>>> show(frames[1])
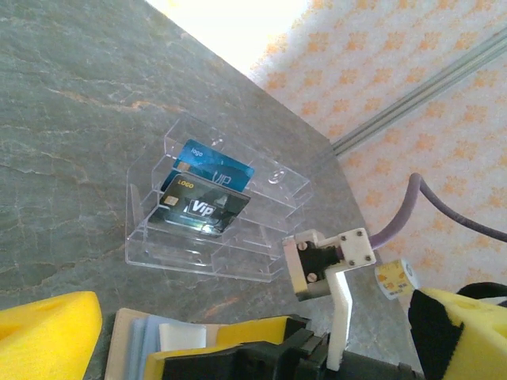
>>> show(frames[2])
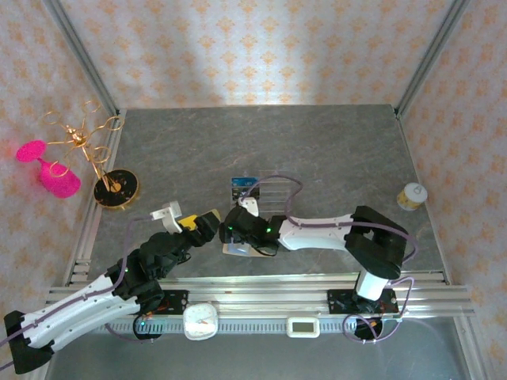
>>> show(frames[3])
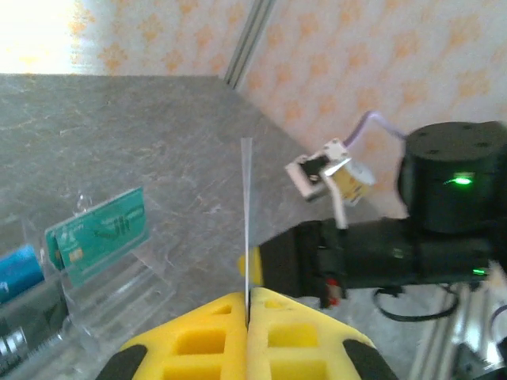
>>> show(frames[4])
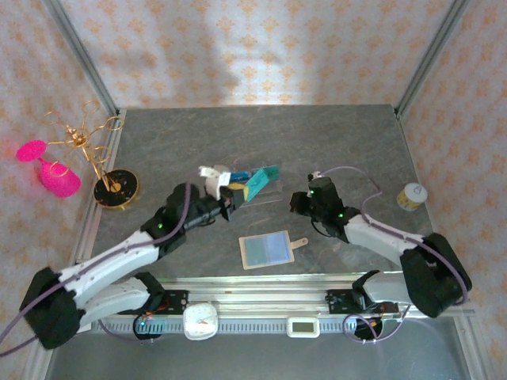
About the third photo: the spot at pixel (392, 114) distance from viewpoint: 64.9 centimetres
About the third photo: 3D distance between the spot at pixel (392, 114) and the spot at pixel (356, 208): 21.3 centimetres
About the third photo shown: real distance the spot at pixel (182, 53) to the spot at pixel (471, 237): 67.6 centimetres
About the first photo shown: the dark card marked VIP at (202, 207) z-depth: 29.6 centimetres
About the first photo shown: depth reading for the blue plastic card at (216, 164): 29.3 centimetres
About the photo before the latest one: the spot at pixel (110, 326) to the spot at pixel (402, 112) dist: 63.4 centimetres
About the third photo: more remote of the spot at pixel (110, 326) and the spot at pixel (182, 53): the spot at pixel (182, 53)
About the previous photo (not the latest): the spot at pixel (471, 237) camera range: 22.4 centimetres
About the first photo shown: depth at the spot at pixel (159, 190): 27.2 centimetres
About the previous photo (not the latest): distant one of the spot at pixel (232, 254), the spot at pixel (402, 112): the spot at pixel (402, 112)
